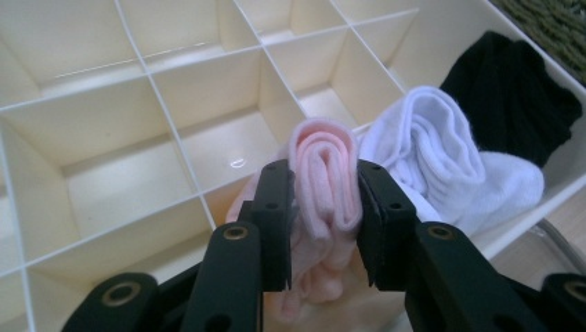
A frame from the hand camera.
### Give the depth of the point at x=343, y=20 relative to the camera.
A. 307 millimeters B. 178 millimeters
B

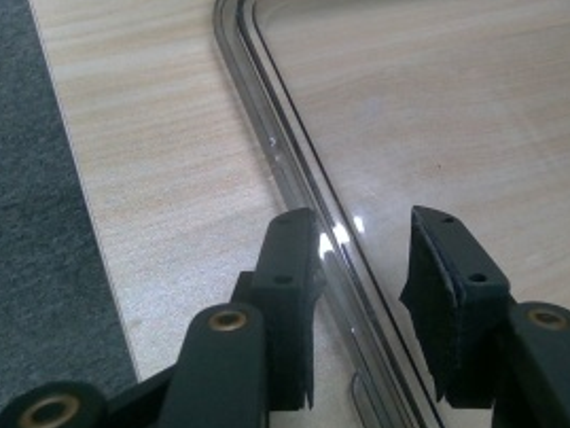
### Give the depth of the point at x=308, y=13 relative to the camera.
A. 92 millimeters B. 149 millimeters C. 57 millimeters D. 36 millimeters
B

